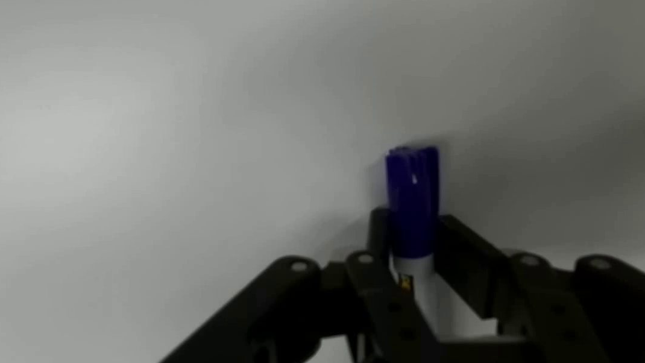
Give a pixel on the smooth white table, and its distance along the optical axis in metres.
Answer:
(129,240), 0.188 metres

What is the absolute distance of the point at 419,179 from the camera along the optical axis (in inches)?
5.90

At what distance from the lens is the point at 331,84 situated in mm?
156

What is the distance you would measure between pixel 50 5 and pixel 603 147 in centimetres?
19.9

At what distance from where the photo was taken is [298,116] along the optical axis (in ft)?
0.53

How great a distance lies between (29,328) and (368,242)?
17.4 cm

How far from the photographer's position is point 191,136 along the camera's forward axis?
0.17 metres

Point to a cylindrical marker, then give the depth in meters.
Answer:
[413, 201], 0.152 meters

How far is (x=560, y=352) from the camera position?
81mm

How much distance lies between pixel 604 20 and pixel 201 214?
158mm

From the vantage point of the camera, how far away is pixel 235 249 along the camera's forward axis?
0.18 metres

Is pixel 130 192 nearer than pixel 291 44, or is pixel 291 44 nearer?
pixel 291 44

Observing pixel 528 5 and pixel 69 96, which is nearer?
pixel 528 5

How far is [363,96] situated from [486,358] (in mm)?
96

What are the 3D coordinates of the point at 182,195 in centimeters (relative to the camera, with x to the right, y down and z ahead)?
(-5.5, 0.5, 17.8)

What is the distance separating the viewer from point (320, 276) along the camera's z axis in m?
0.12

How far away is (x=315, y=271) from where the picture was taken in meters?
0.12

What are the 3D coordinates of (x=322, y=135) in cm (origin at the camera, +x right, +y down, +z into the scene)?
(0.0, -1.7, 16.3)

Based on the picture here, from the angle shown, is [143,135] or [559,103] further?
[143,135]
